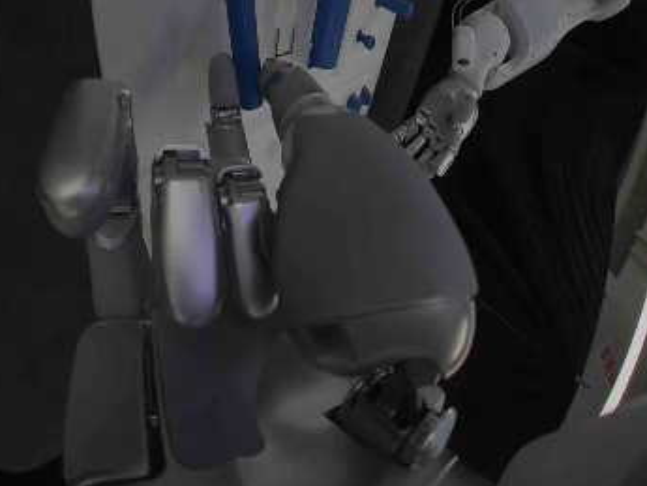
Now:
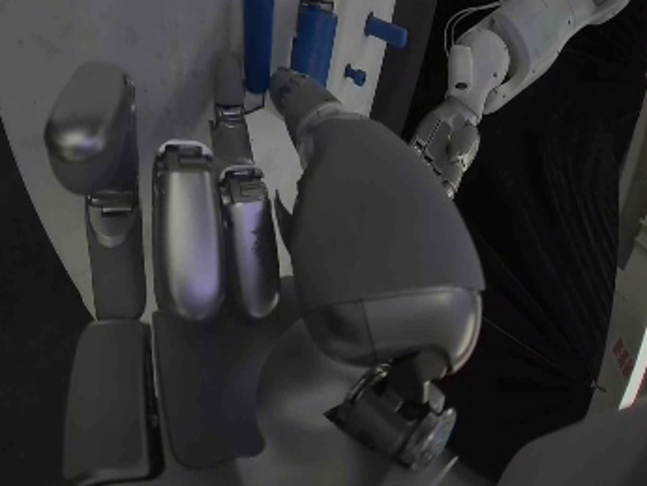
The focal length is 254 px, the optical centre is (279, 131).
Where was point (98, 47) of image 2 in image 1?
out of view
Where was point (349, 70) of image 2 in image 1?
[361, 35]
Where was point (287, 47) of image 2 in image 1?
[312, 8]
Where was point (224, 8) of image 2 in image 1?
out of view
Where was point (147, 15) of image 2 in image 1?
out of view
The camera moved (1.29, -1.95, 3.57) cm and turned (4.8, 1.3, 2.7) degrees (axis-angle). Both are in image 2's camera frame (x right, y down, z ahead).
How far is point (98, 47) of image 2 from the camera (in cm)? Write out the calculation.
Match in image 1: out of view, so can't triangulate
Depth by eye ≈ 8.6 cm
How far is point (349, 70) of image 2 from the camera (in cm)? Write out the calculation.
Match in image 1: (361, 35)
Lens distortion: too large to triangulate
Depth by eye ≈ 24.3 cm
